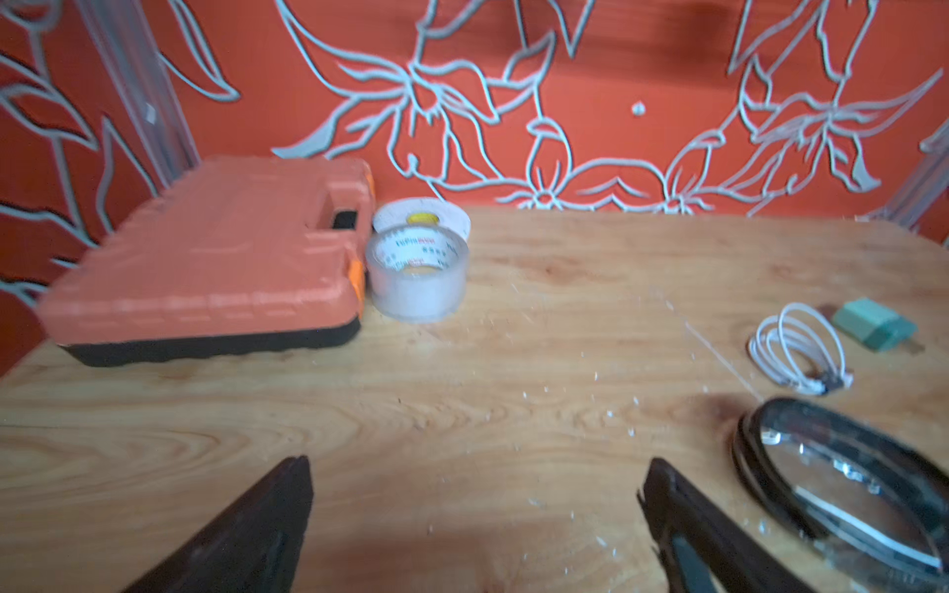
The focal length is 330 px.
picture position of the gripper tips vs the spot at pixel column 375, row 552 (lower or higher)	higher
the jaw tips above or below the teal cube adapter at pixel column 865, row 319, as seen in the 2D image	below
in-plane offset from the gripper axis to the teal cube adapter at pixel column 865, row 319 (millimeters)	382 right, 88 down
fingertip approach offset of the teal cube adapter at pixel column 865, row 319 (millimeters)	217
